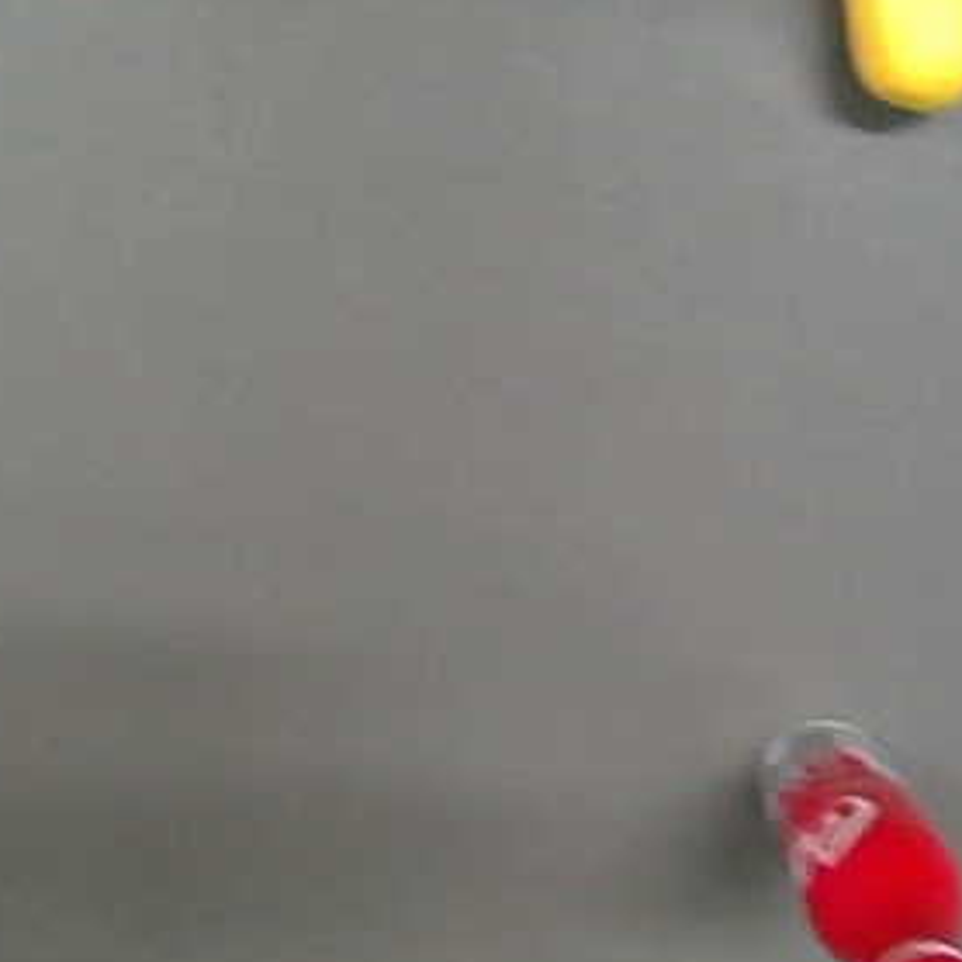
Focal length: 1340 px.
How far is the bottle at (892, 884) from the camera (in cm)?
42.3
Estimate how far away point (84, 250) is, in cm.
50.6
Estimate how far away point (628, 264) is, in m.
0.497
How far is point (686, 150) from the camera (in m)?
0.486
